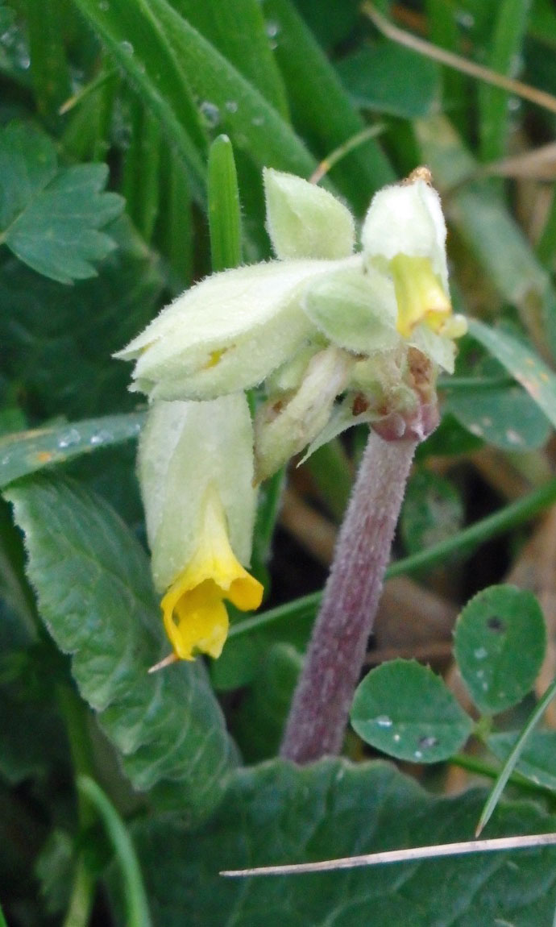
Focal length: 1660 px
[request] distance camera the yellow corolla tube located at column 199, row 517
In millimeters, please. Number only.
[reply] 127
[request] distance camera the flower cluster located at column 298, row 365
In millimeters, please. Number only.
[reply] 123
[request] distance camera the flower stalk located at column 352, row 596
In millimeters, please. Number only.
[reply] 138
[request] distance camera the crinkled green leaf located at column 122, row 643
In millimeters, please. Number only.
[reply] 131
[request] distance camera the surface at column 186, row 388
In millimeters, please. Number only.
[reply] 119
[request] distance camera the surface at column 211, row 517
In millimeters, please. Number only.
[reply] 127
[request] i need the depth for the surface at column 54, row 210
In millimeters, please. Number only.
[reply] 143
[request] Where along the depth axis is the surface at column 77, row 300, counting from the camera (millimeters)? Number only.
[reply] 158
